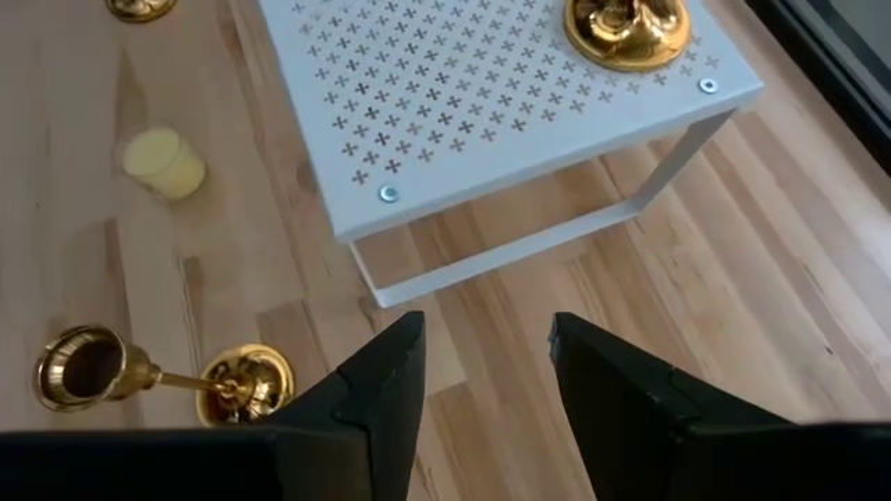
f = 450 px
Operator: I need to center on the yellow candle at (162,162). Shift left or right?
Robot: left
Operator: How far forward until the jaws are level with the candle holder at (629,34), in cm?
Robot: 15.6 cm more.
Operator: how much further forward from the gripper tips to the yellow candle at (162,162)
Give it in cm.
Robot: Still 24.5 cm.
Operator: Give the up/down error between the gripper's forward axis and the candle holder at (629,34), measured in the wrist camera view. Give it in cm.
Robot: About 7.9 cm up.
